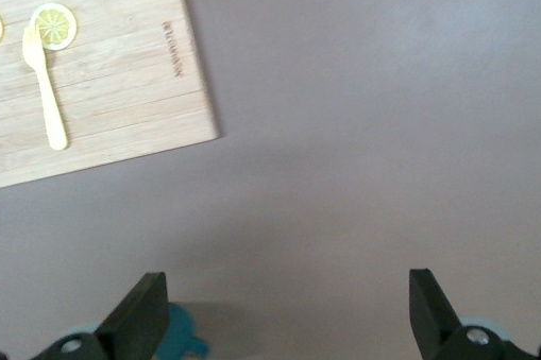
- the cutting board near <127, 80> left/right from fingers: left by 22.3cm
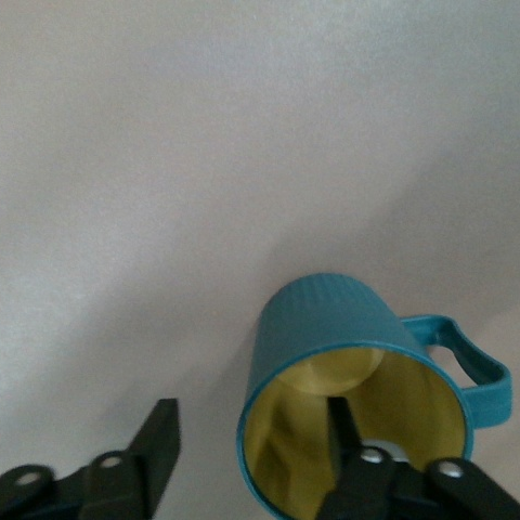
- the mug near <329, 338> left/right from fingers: right by 2.7cm
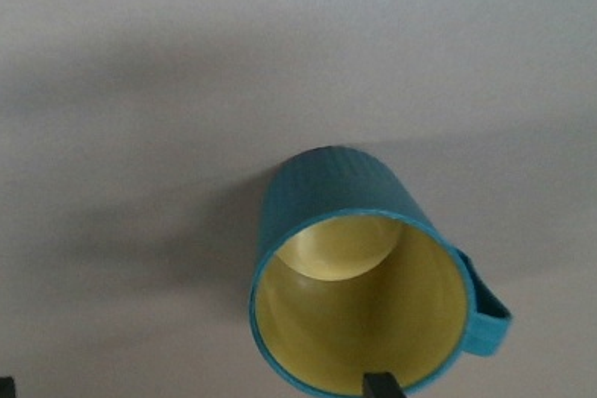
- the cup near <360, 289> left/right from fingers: right by 8.0cm
